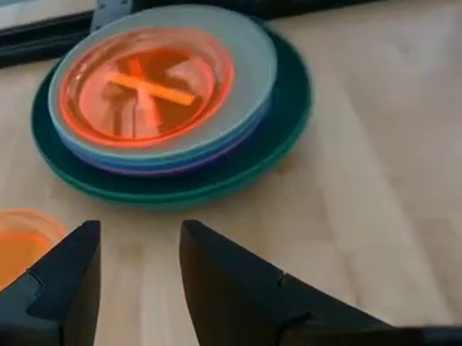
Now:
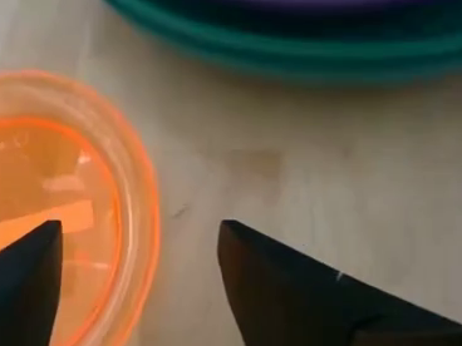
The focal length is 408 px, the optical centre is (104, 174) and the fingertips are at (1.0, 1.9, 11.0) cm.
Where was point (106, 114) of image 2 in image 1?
[59, 231]
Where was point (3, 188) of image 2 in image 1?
[7, 270]
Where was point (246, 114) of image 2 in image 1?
[127, 227]
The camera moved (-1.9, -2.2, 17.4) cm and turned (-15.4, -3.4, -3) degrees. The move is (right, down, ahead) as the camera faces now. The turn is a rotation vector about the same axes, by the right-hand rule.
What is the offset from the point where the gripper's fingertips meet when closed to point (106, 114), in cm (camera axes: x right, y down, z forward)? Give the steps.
In image 1: (59, 231)
Lens distortion: small, but the parallax is too slight for a reliable depth
Depth by eye ≈ 17.9 cm
Right of the camera = (x − centre x) × depth / focal length = (106 − 104) × 17.9 / 408 = 0.1 cm
Down from the camera = (y − centre y) × depth / focal length = (114 − 174) × 17.9 / 408 = -2.6 cm
From the fingertips = (right, down, depth) − fingertips = (0.1, -2.6, 17.9) − (1.0, 1.9, 11.0) = (-0.9, -4.5, 6.9) cm
Between the fingers? no
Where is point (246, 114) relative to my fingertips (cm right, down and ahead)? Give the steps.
In image 1: (127, 227)
Lens distortion: small
With the camera's turn undone = (127, 227) rotated by (15.4, 3.4, 3) degrees = (152, 118)
Parallax in x = 152 − 246 = -94 px
Pixels from centre = 152 − 104 = 48 px
Depth = (focal length × move right − pixels from centre × move ahead) / parallax = (408 × (-1.9) − 48 × 17.4) / (-94) = (-775.2 − 835.2) / (-94) = -1610.4 / (-94) = 17.1 cm
Right of the camera = (x − centre x) × depth / focal length = (246 − 104) × 17.1 / 408 = 6.0 cm
Down from the camera = (y − centre y) × depth / focal length = (114 − 174) × 17.1 / 408 = -2.5 cm
From the fingertips = (right, down, depth) − fingertips = (6.0, -2.5, 17.1) − (1.0, 1.9, 11.0) = (5.0, -4.4, 6.1) cm
Between the fingers? no
